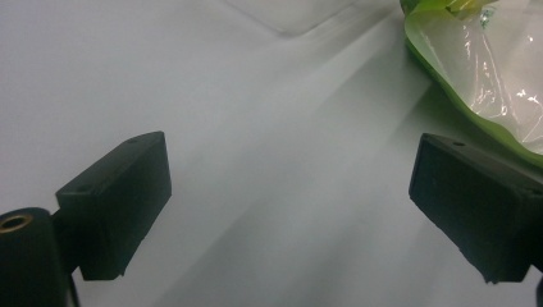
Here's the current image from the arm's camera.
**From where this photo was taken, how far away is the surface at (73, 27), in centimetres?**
21.5

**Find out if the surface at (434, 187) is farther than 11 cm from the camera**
nope

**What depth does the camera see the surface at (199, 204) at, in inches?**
5.3

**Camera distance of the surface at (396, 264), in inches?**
4.7

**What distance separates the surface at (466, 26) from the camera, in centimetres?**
14.0

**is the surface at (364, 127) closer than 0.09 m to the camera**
nope

